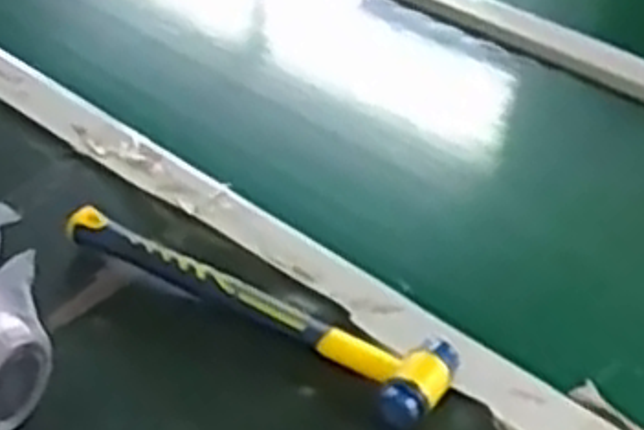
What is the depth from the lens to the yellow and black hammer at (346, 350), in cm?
69.1
